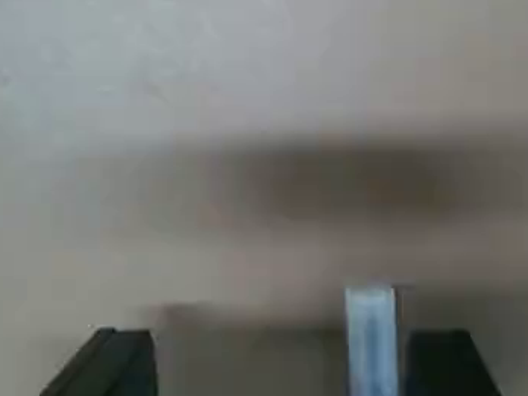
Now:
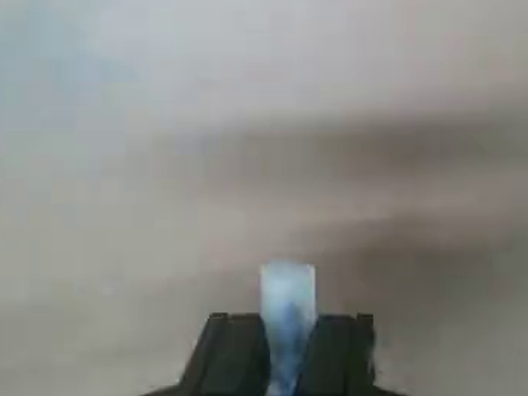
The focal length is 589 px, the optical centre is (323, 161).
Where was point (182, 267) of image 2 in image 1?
[31, 353]
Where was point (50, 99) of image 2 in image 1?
out of view
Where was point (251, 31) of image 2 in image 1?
[137, 11]
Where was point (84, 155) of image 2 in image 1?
out of view
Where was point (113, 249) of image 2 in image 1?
out of view
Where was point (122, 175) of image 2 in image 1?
out of view
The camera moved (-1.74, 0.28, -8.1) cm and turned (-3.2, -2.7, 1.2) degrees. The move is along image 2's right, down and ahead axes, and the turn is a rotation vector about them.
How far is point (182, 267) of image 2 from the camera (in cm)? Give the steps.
In image 1: (31, 353)
Lens distortion: small
Corrected for the turn = (31, 353) rotated by (3.2, 2.7, -1.2) degrees = (73, 319)
Disparity in x = 73 − 182 = -109 px
Pixels from centre = 73 − 323 = -250 px
Depth = (focal length × move right − pixels from centre × move ahead) ÷ disparity = (589 × (-1.74) − (-250) × (-8.1)) ÷ (-109) = (-1024.86 − 2025) ÷ (-109) = -3049.86 ÷ (-109) = 28.0 cm
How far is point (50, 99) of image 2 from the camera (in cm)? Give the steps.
In image 1: out of view, so can't triangulate
Depth by eye ≈ 26.2 cm
